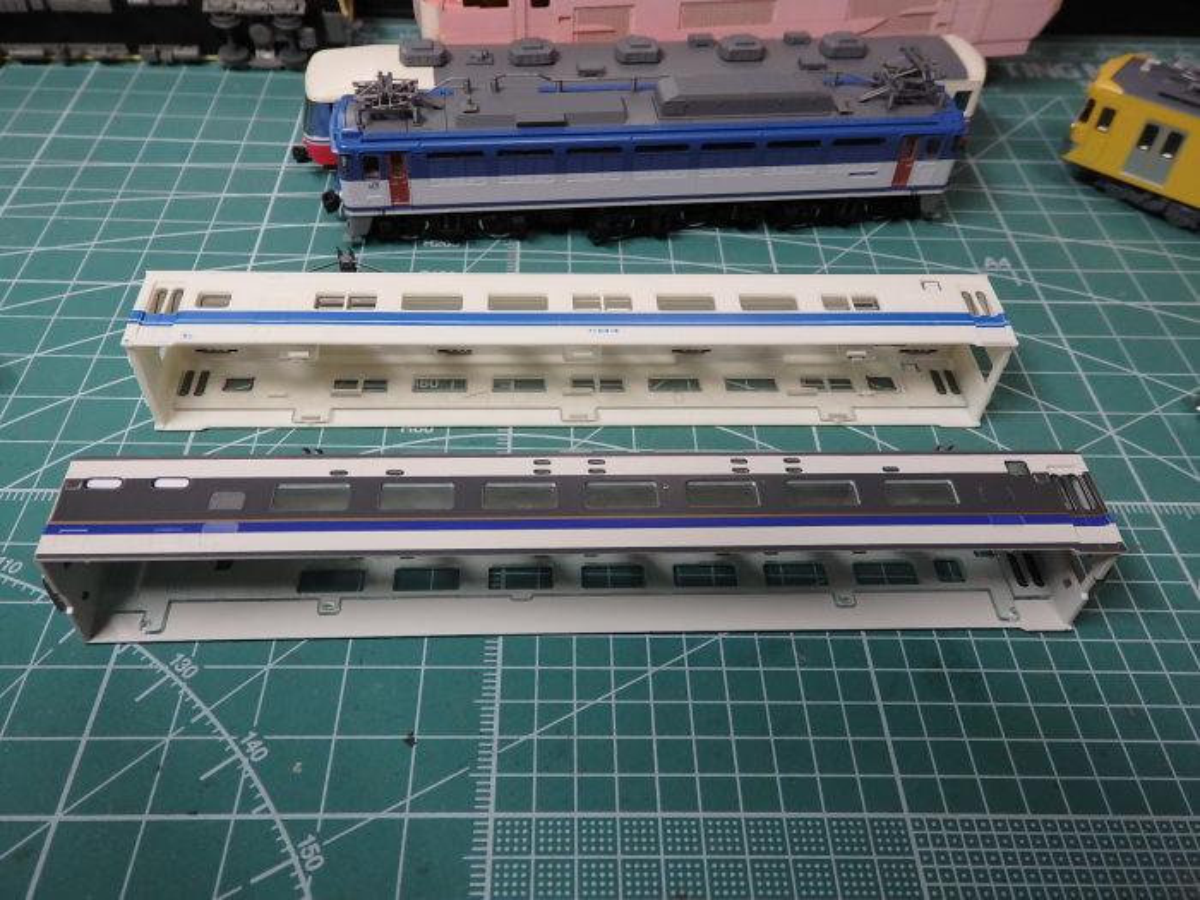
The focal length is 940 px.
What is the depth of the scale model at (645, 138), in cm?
18.6
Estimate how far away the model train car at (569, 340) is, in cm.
15.2
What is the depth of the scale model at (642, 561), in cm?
12.6
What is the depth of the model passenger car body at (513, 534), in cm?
12.6
